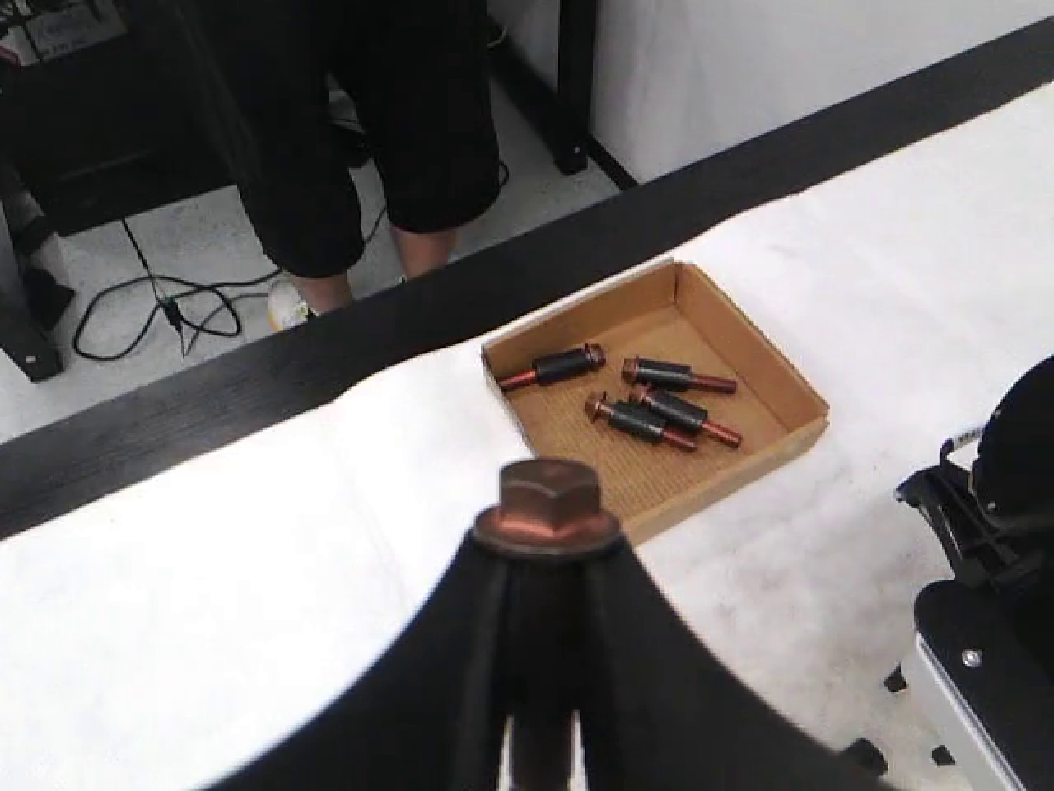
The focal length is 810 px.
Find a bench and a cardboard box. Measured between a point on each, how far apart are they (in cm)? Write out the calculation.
Bench: at (249, 397), depth ≈ 54.3 cm
Cardboard box: at (774, 373), depth ≈ 50.7 cm
Gap in the image plane ≈ 33.9 cm
Depth gap = 54.3 − 50.7 = 3.6 cm
Straight-line distance = √(gap in the image plane² + depth gap²) = √(33.9² + 3.6²) = 34.1 cm
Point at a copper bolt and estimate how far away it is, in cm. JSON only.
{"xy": [547, 500], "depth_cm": 10.4}
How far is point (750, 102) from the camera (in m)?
1.20
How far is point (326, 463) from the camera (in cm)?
50.9
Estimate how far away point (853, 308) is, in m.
0.57
